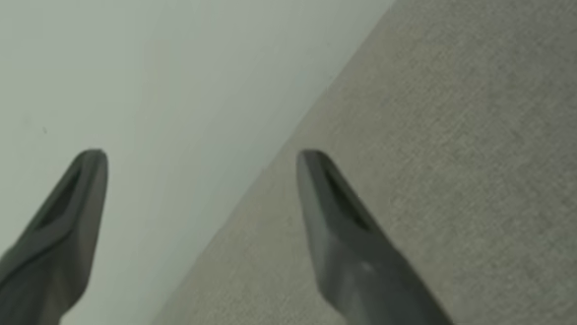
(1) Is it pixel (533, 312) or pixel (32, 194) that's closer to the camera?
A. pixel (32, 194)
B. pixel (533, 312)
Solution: B
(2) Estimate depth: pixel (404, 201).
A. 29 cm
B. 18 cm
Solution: A
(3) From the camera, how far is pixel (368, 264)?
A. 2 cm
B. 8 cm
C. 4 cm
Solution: B
